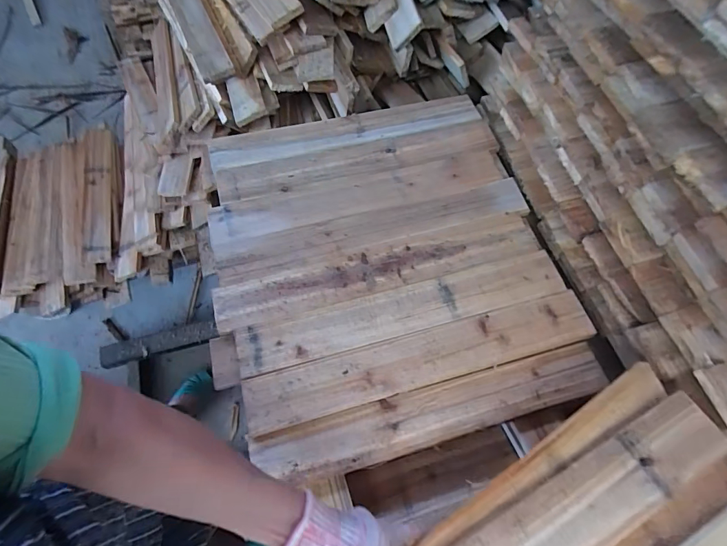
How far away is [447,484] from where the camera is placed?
0.543m

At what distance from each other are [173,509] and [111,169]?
1.311 meters

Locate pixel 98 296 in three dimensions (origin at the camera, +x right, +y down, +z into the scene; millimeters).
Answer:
(-786, 70, 1209)

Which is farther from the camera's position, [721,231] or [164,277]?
[164,277]

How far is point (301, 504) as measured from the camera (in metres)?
0.364

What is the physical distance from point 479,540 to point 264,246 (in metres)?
0.465

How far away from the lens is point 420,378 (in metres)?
0.548

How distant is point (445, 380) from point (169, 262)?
3.082 ft

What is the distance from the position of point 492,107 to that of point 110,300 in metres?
1.166

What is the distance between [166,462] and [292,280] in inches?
12.81

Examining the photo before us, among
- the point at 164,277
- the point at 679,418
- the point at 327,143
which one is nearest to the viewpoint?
the point at 679,418

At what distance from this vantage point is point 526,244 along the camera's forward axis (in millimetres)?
654

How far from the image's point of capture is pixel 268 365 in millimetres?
552

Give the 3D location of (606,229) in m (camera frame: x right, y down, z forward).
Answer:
(0.337, -0.061, 0.568)

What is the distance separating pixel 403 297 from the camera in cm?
60.2

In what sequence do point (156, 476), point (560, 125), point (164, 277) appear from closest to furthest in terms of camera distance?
point (156, 476)
point (560, 125)
point (164, 277)

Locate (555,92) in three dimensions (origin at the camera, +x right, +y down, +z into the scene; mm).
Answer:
(311, -292, 660)

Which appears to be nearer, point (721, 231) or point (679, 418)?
point (721, 231)

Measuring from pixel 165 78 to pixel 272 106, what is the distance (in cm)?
37.0

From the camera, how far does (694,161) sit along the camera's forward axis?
1.444 feet

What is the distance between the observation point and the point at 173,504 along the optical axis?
338 millimetres

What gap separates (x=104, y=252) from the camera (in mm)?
1165
